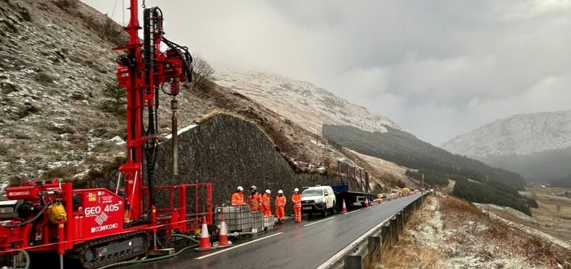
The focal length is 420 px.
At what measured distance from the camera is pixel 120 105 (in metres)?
20.9

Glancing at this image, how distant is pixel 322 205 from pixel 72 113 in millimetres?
14246

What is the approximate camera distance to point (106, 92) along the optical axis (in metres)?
21.8

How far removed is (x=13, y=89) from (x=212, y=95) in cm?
1959

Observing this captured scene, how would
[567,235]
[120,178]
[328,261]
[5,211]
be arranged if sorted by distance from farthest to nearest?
[567,235] → [120,178] → [328,261] → [5,211]

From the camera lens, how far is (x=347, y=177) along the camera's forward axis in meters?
34.4

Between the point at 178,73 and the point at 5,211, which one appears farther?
the point at 178,73

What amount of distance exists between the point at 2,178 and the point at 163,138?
599cm

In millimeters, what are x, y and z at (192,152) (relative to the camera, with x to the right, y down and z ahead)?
(-4172, 814, 18828)

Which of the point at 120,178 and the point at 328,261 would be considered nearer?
the point at 328,261

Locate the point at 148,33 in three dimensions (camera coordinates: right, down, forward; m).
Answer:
(-3.93, -2.90, 12.05)

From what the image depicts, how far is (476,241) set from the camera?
14.2m

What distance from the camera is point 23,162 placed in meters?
13.3

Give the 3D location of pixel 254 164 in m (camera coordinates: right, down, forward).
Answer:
(-1.81, 1.75, 24.30)

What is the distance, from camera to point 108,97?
21.4m

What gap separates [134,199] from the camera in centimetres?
1122

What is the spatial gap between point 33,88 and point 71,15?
46.8 ft

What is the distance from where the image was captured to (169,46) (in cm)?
1236

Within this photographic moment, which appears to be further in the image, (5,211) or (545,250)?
(545,250)

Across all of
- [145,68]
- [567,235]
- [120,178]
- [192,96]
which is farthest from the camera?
[567,235]

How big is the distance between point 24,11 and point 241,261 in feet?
66.6

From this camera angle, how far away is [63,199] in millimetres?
8680

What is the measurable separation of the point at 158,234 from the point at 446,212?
18.1 meters
